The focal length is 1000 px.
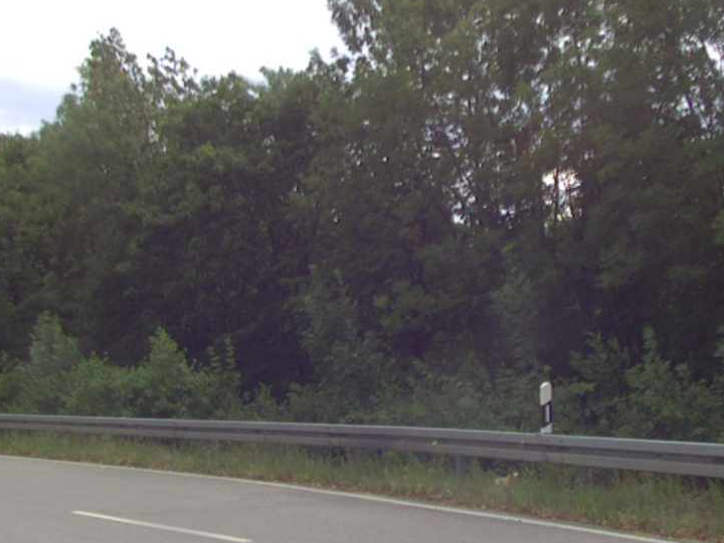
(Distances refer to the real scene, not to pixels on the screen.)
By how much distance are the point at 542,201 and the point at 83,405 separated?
11045 millimetres

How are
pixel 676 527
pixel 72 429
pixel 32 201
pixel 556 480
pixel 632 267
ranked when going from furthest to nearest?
pixel 32 201
pixel 72 429
pixel 632 267
pixel 556 480
pixel 676 527

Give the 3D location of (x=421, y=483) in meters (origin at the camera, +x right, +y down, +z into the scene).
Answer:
(0.71, 2.46, 11.85)

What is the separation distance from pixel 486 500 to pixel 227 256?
16.9m

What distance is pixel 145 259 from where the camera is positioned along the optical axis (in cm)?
2998

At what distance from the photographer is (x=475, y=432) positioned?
465 inches

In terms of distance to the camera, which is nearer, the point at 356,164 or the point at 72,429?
the point at 72,429

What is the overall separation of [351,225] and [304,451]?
11399 mm

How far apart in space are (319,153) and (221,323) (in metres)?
6.89

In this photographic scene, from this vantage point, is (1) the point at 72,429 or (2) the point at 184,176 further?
(2) the point at 184,176

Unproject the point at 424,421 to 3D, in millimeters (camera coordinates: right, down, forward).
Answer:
(900, 2100, 14317)

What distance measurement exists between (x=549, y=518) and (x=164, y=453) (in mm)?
8954

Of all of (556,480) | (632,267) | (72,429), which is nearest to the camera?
(556,480)

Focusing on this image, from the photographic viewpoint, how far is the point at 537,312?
14618 millimetres

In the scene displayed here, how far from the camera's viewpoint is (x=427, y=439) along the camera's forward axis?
1257 cm

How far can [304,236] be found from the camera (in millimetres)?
30871

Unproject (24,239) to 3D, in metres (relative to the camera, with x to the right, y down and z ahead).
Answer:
(-12.48, -1.11, 37.06)

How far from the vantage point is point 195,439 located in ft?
56.6

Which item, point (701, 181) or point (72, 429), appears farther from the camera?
point (72, 429)

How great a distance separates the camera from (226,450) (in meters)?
16.1

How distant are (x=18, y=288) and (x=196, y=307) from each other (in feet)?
35.8

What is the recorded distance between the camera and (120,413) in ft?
67.0

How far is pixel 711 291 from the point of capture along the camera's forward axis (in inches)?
743
